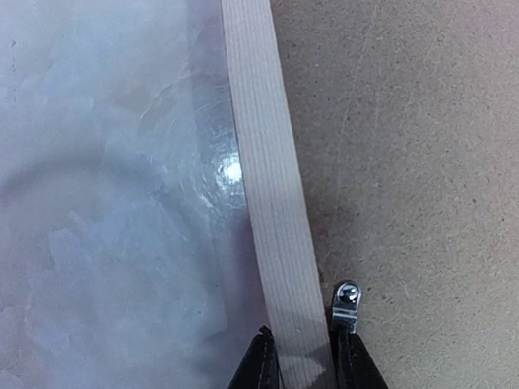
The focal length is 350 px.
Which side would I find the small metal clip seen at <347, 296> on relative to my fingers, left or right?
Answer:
Right, judging by the image.
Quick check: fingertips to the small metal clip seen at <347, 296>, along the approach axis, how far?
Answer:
Something like 1.7 cm.
